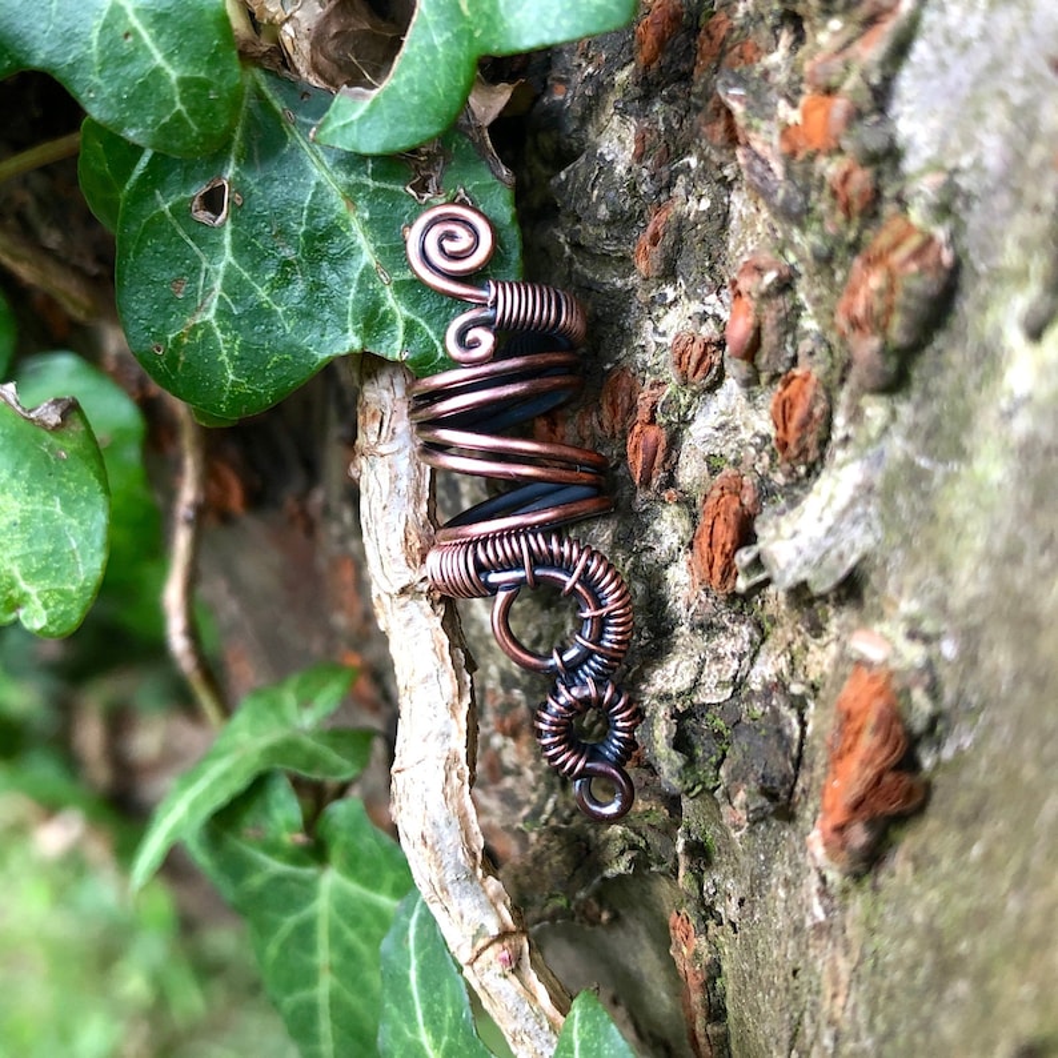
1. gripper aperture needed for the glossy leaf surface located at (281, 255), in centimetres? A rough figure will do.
3 cm
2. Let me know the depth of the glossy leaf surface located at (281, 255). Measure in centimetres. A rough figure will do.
13 cm
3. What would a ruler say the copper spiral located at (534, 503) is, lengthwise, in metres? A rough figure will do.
0.05 m
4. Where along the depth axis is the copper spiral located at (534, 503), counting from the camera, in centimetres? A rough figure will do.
14 cm
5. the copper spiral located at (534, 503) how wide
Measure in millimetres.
15 mm
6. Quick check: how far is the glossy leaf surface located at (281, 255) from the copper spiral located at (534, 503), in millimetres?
30 mm
